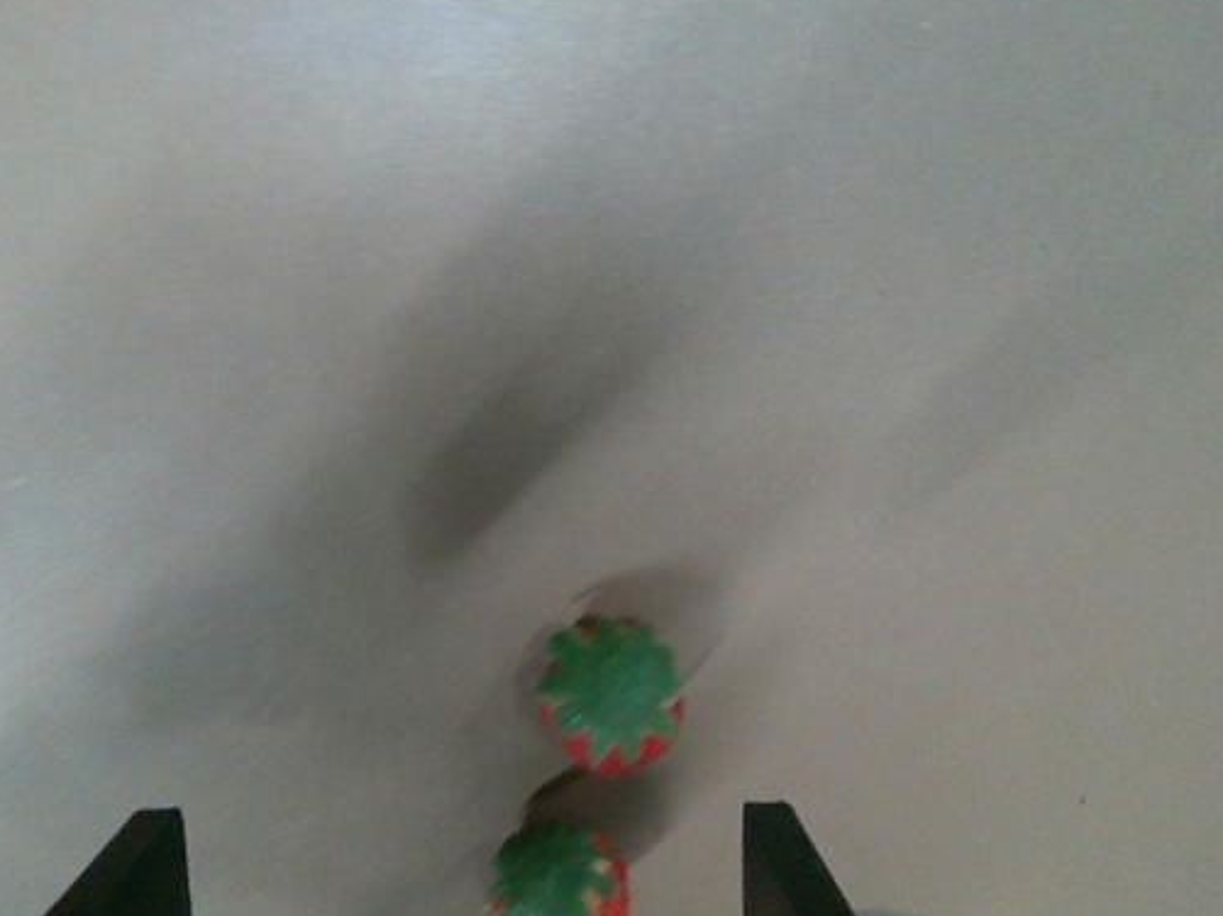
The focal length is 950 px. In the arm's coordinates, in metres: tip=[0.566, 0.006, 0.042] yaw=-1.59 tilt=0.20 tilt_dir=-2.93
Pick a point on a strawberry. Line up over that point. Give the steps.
Strawberry: pixel (562, 897)
Spot straight below the gripper: (467, 675)
Gap right in the image ≈ 0.020 m
Gap up in the image ≈ -0.044 m
Image right, in the arm's axes = (cos(yaw), sin(yaw)) = (cos(-1.59), sin(-1.59)) = (-0.019, -1.000)
Image up, in the arm's axes = (-sin(yaw), cos(yaw)) = (1.000, -0.019)
Move = gap right · image right + gap up · image up = 0.020 · (-0.019, -1.000) + (-0.044) · (1.000, -0.019) = (-0.044, -0.019) m
New position = tip + move = (0.566, 0.006) + (-0.044, -0.019) = (0.522, -0.013) m
Length of the move = √((-0.044)² + (-0.019)²) = 0.048 m
Lined up before the move (within 0.02 m)? 0.048 ≥ 0.02, so no
